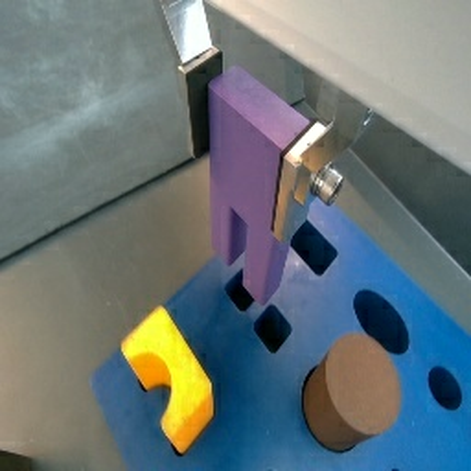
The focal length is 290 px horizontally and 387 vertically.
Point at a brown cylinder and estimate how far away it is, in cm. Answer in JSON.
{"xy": [354, 394], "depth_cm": 15.1}
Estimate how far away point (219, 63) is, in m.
0.14
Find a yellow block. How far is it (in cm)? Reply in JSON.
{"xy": [155, 350], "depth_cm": 15.9}
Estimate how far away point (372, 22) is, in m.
0.07
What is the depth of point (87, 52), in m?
0.31
